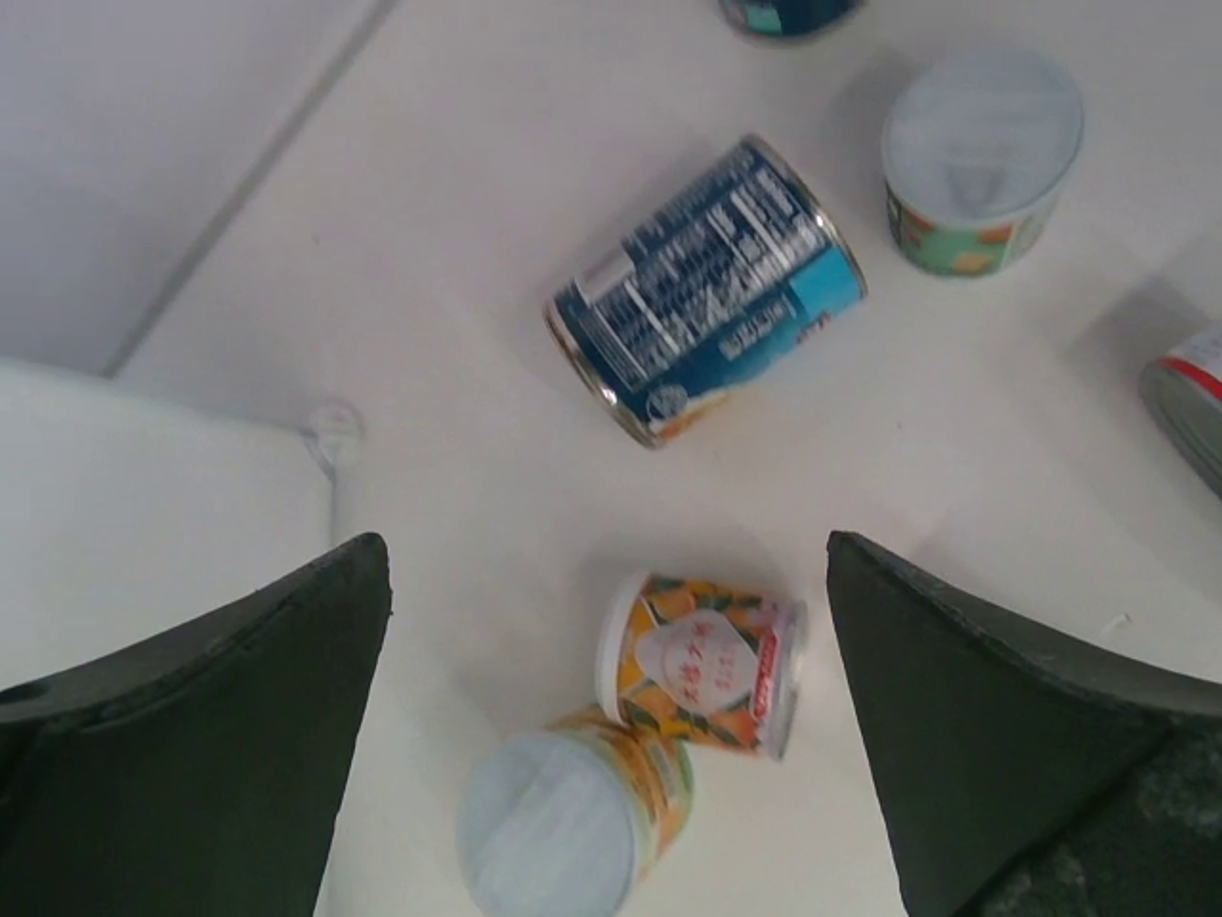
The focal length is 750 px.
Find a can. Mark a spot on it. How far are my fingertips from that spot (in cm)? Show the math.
Where the fingertips would meet: at (605, 552), depth: about 14.9 cm
Can: at (739, 268), depth: about 28.1 cm
Forward = object depth - fingertip depth = 28.1 - 14.9 = 13.2 cm
Right of the fingertips: about 4.9 cm
Down from the fingertips: about -9.1 cm
Total distance = sqrt(forward^2 + right^2 + down^2) = sqrt(13.2^2 + 4.9^2 + (-9.1)^2) = 16.8 cm
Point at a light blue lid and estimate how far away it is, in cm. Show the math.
Pixel: (982, 138)
Edges: (984, 48), (984, 224)
Size in the image = 224 - 48 = 176 px
True size: about 6.5 cm
Distance from the camera = focal length * true size / size in the image = 750 * 6.5 / 176 = 27.7 cm
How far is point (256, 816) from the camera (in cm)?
9.5
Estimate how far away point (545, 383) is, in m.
0.40
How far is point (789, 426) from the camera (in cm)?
34.7
